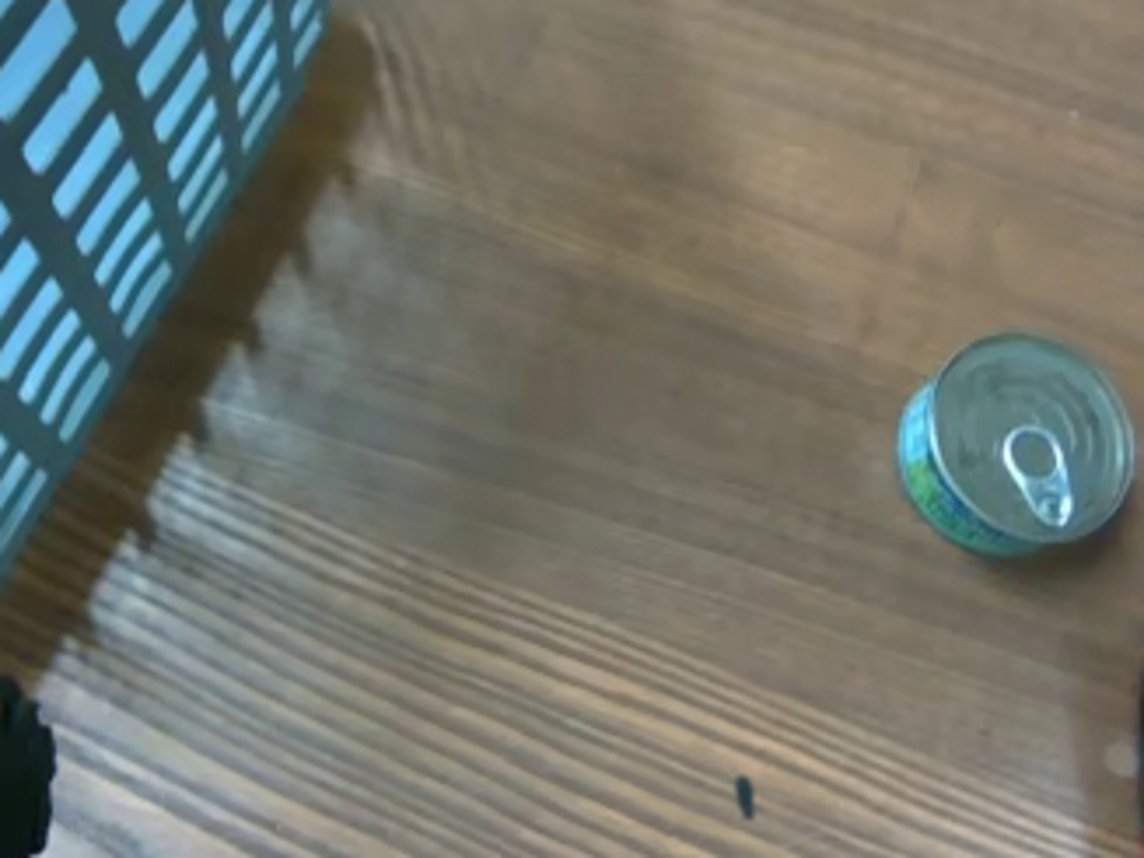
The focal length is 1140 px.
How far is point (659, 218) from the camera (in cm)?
44.0
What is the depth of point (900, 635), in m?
0.39
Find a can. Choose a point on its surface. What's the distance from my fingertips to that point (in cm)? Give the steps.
Where the fingertips would meet: pixel (602, 738), depth ≈ 9.5 cm
Can: pixel (1019, 453), depth ≈ 39.0 cm
Forward = object depth - fingertip depth = 39.0 - 9.5 = 29.5 cm
Right of the fingertips ≈ 14.1 cm
Down from the fingertips ≈ 0.7 cm
Straight-line distance = sqrt(forward^2 + right^2 + down^2) = sqrt(29.5^2 + 14.1^2 + 0.7^2) = 32.7 cm
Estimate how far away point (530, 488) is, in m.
0.40
